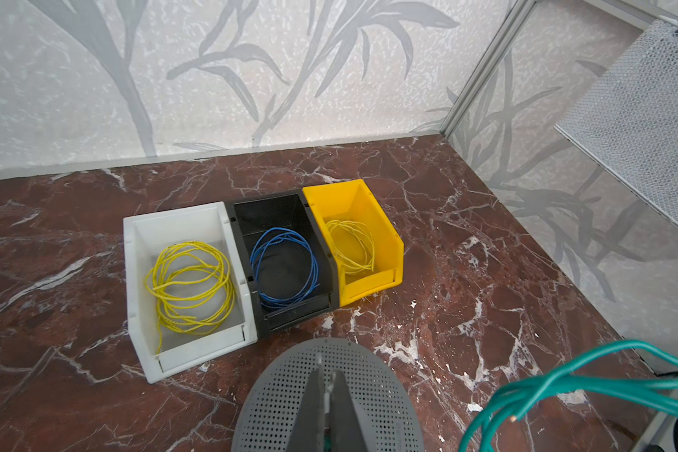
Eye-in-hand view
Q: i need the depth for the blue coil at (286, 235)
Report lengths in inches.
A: 16.2 inches
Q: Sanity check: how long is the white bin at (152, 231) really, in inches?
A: 7.3 inches
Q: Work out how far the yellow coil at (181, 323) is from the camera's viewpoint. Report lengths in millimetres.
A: 341 millimetres
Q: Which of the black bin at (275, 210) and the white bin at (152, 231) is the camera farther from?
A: The black bin
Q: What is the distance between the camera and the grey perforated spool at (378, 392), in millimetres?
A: 303 millimetres
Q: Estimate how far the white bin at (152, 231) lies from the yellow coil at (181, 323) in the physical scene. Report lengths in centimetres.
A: 12.0 centimetres
